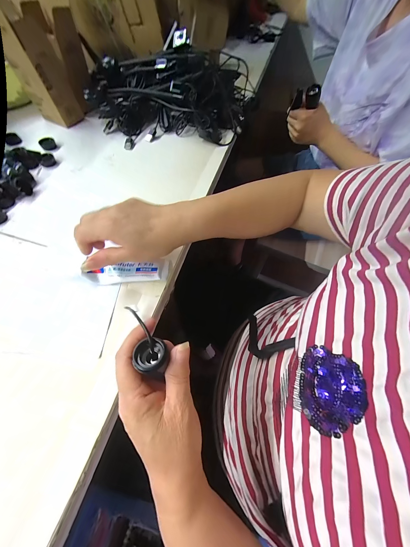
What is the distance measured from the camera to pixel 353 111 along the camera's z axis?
0.439 metres

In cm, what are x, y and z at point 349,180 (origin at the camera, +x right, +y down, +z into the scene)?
(16.8, -10.8, 24.5)

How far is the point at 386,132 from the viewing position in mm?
406

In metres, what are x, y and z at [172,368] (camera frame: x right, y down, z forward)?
(-0.027, 0.078, 0.173)

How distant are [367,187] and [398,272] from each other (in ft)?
0.323

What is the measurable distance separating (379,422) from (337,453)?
39 millimetres

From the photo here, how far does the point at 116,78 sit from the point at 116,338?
56.6 cm

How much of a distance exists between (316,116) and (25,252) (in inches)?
23.43

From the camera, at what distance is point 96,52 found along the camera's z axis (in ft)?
1.657

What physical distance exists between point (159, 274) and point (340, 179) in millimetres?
250

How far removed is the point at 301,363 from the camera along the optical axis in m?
0.210

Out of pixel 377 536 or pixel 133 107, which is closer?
pixel 377 536

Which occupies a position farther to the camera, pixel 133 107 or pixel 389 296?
pixel 133 107

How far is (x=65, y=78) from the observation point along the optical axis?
41.2cm

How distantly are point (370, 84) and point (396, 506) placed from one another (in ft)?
2.092

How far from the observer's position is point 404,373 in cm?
15.7

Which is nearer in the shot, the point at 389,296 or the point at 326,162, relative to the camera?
the point at 389,296

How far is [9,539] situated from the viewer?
6.85 inches

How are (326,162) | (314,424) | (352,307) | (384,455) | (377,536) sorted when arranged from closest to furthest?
(377,536)
(384,455)
(314,424)
(352,307)
(326,162)

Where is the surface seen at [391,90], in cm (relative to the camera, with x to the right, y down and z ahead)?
(33.7, -33.0, 38.0)

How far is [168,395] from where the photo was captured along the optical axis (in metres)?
0.169

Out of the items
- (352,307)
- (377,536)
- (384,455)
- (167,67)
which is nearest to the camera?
(377,536)

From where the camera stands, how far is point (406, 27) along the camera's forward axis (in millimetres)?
354
